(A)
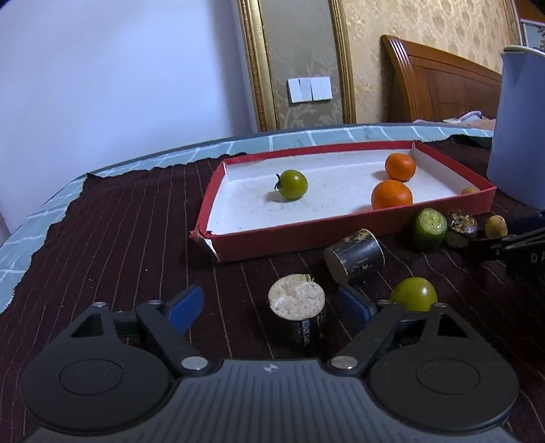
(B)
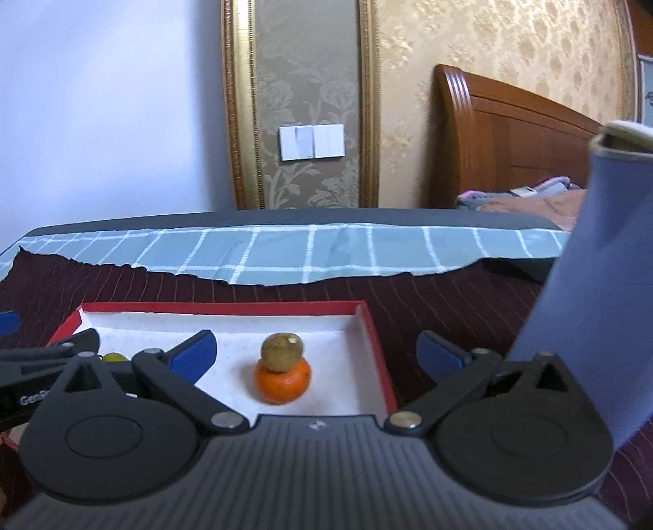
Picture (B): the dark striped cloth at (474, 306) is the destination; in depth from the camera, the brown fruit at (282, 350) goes farther
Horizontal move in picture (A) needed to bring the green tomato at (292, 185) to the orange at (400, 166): right.
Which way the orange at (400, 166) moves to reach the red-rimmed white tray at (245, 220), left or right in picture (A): left.
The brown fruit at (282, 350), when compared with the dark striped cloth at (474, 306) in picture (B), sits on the left.
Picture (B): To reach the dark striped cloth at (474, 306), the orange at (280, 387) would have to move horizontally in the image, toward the right.
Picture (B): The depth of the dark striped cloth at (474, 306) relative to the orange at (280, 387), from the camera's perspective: farther.
